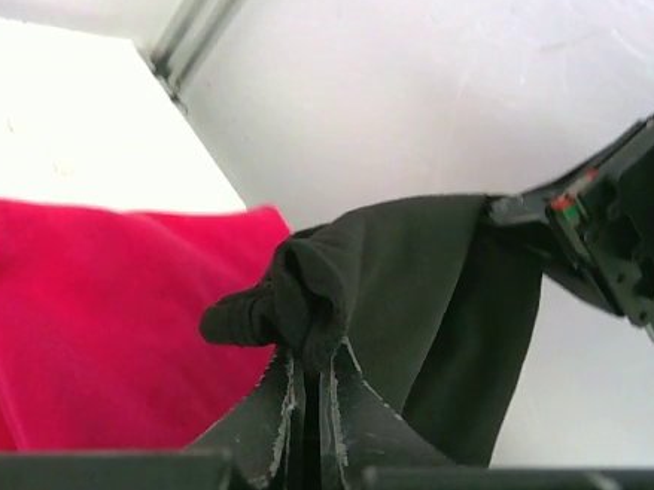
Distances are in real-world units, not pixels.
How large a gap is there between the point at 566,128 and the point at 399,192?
0.407 feet

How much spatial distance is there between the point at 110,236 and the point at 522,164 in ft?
0.856

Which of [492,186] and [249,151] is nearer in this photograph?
[492,186]

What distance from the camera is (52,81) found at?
37.6 centimetres

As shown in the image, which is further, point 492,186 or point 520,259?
point 492,186

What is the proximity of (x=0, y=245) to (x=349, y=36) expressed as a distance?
0.982 feet

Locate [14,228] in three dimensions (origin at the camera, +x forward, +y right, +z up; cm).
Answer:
(23.2, -12.6, 0.7)

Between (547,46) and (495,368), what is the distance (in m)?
0.232

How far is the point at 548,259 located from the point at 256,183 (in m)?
0.317

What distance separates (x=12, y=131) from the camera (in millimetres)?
325

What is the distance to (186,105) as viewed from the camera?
0.527m

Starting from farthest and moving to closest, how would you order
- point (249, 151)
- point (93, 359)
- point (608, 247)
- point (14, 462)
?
point (249, 151)
point (93, 359)
point (608, 247)
point (14, 462)

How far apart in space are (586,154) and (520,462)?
217mm

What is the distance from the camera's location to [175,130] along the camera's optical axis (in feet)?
1.418

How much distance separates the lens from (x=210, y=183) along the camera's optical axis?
0.418 meters

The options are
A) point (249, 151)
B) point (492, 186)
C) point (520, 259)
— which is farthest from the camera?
point (249, 151)

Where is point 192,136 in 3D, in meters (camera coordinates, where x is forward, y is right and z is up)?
(0.442, -0.101, 0.081)

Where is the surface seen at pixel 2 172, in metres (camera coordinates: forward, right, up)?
(0.303, -0.169, 0.038)

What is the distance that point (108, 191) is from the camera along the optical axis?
0.345m

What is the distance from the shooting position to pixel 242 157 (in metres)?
0.513

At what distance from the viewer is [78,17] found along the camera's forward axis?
1.410ft

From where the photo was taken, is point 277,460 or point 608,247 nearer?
point 277,460

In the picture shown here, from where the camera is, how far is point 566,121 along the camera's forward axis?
0.367 metres
